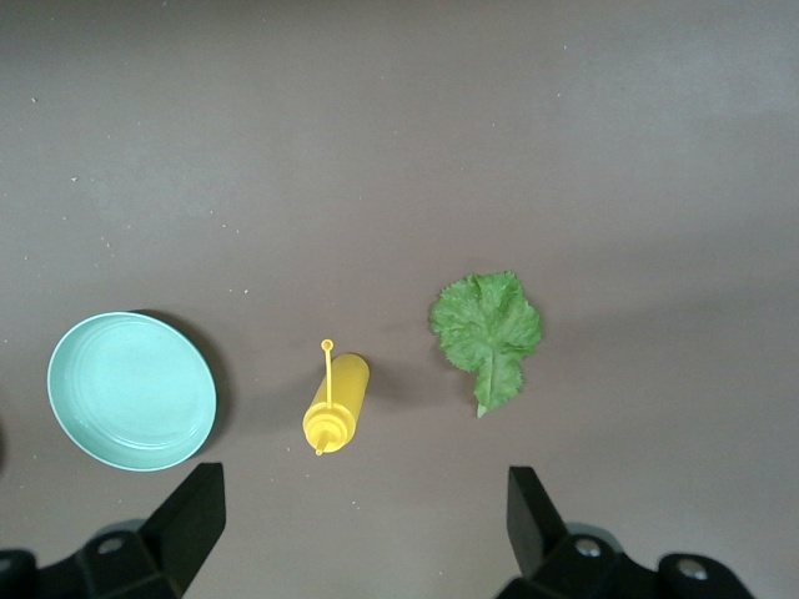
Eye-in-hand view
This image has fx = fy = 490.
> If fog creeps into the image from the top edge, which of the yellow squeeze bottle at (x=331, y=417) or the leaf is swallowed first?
The leaf
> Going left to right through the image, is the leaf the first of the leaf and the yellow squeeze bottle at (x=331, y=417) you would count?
No
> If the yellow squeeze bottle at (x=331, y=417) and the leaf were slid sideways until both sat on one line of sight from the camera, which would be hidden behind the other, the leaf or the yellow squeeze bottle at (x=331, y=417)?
The leaf
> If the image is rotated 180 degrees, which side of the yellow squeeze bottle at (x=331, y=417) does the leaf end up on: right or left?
Left
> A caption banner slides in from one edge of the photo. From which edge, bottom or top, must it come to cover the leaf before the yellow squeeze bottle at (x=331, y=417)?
Top
